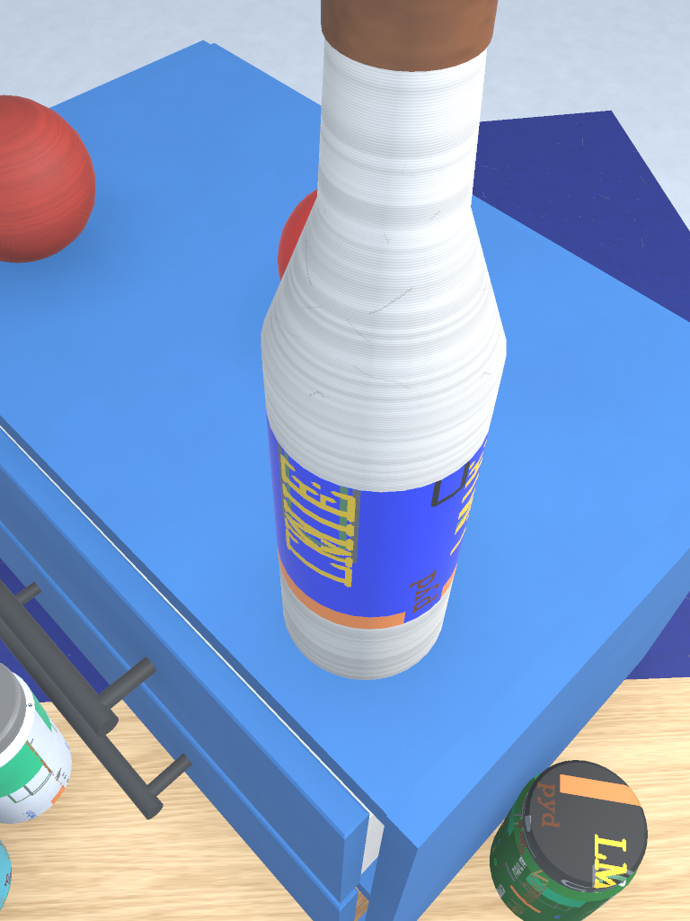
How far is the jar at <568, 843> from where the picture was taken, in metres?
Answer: That's 0.425 m.
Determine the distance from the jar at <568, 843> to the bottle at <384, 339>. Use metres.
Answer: Just about 0.338 m.
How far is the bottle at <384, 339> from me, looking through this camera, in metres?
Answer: Maybe 0.182 m.
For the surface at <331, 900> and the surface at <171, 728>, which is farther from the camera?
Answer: The surface at <171, 728> is the farther one.
